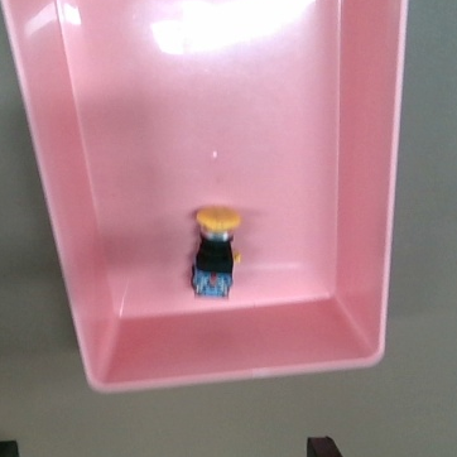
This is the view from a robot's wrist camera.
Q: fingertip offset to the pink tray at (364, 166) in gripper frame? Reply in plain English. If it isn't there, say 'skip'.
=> Should be 0.143 meters to the right, 0.113 meters up and 0.227 meters forward.
